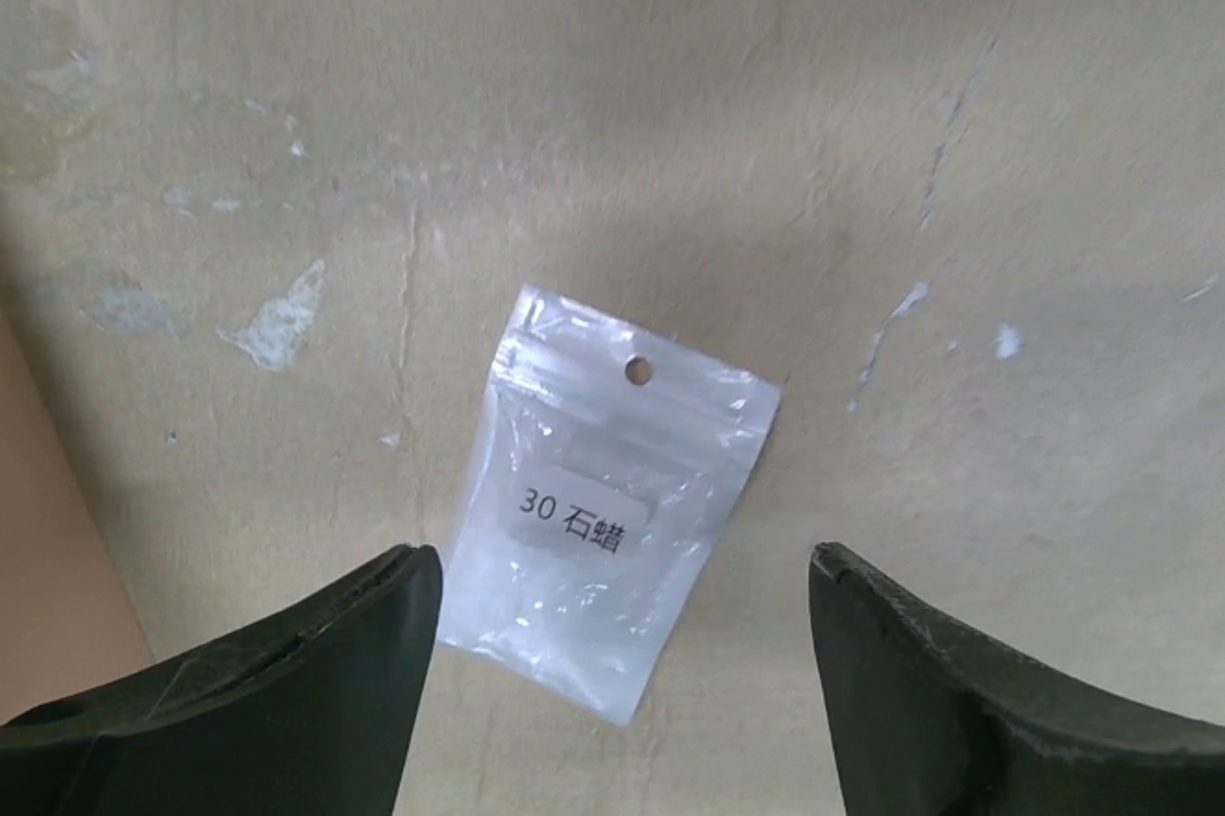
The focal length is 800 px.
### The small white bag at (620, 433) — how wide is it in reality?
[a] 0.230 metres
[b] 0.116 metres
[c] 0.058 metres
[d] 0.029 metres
c

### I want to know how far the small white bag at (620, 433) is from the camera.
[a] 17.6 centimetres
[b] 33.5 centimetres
a

